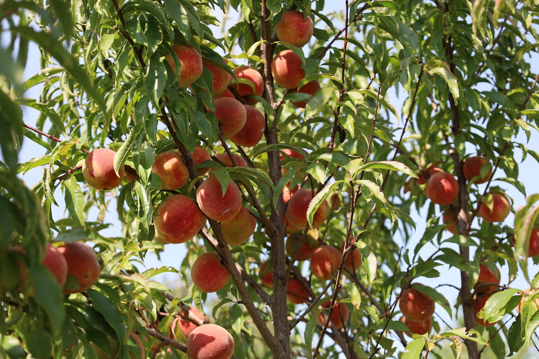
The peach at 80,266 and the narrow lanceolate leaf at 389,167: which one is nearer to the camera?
The peach is nearer the lens.
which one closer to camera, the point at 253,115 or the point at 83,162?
The point at 83,162 is in front.
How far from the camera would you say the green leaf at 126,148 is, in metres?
I'd estimate 1.27 m.
